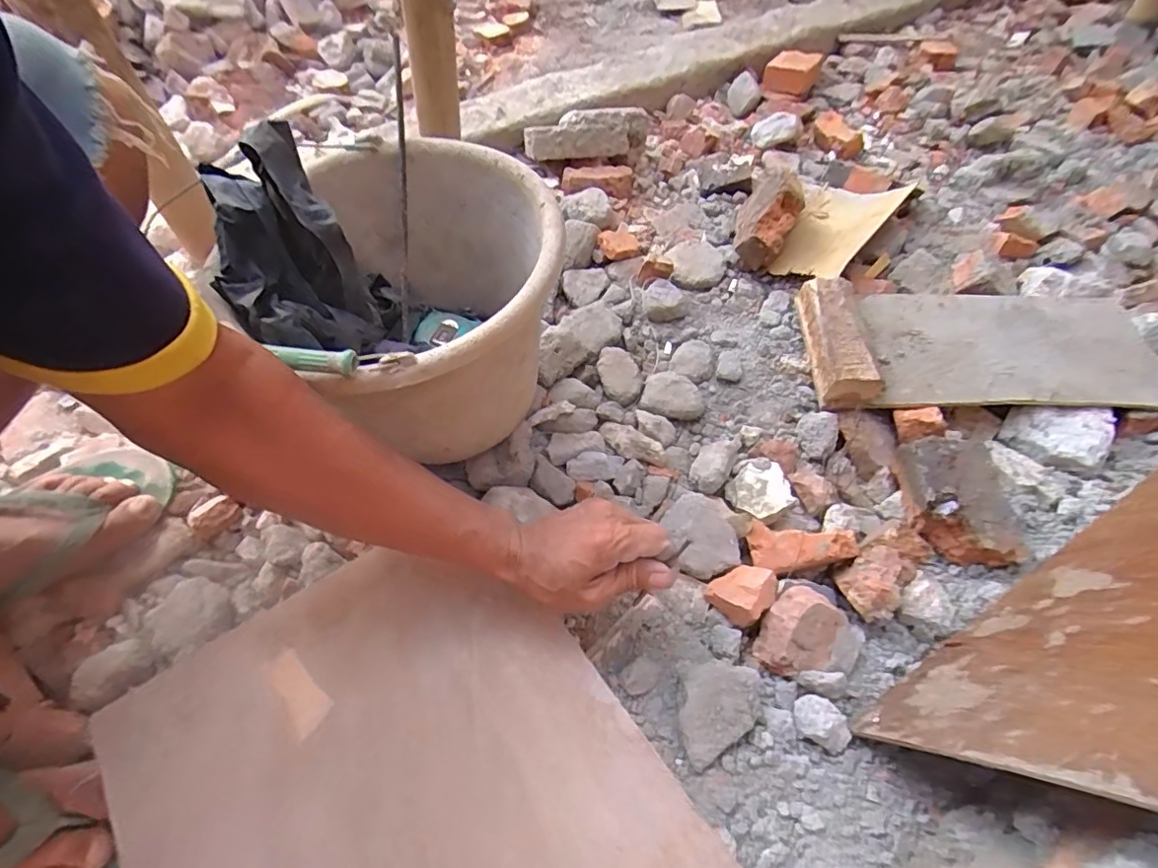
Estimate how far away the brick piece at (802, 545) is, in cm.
51.4
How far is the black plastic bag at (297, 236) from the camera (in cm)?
41.9
